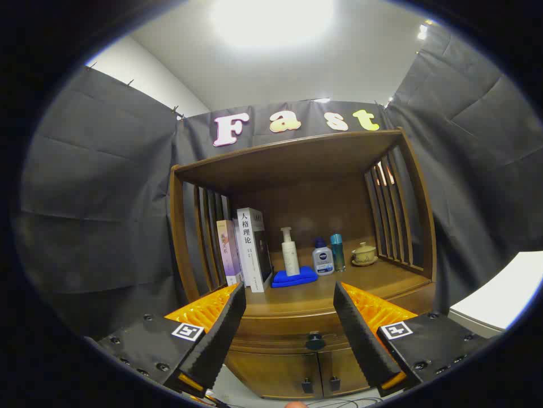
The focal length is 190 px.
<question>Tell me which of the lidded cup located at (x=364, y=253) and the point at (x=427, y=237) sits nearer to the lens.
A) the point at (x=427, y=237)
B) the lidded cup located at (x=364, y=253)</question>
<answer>A</answer>
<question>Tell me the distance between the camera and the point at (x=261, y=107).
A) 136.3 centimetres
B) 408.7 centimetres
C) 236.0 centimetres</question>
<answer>A</answer>
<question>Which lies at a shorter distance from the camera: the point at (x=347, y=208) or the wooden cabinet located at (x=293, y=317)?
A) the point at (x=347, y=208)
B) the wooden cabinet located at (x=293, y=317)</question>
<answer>B</answer>
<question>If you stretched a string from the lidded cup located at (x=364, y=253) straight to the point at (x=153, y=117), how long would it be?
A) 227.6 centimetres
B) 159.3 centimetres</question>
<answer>B</answer>
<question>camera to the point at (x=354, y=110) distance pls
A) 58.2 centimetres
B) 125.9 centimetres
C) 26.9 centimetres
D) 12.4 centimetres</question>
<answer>B</answer>
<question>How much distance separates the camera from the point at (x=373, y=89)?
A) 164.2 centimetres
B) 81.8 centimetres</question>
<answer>A</answer>
